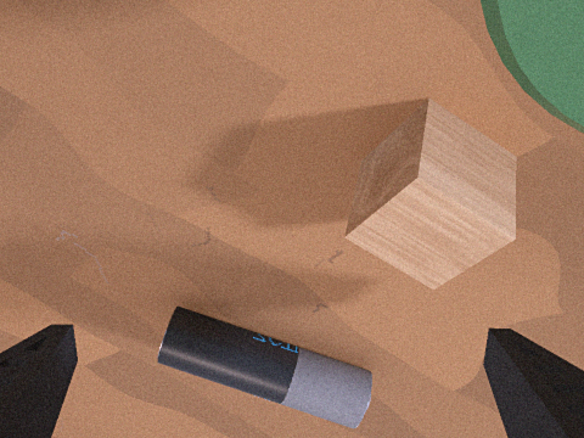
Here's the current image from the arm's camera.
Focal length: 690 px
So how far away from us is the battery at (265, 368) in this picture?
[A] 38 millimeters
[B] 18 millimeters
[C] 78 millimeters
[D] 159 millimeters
[D] 159 millimeters

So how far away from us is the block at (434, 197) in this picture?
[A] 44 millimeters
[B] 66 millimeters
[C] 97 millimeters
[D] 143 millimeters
[C] 97 millimeters

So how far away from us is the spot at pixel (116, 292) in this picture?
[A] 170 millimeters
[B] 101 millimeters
[A] 170 millimeters

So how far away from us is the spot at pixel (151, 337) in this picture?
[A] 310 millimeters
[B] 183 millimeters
[B] 183 millimeters

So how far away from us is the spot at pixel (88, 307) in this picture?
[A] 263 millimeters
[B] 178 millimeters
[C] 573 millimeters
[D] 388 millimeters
[B] 178 millimeters

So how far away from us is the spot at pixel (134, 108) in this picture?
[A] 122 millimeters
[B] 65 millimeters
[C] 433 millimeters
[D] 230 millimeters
[A] 122 millimeters

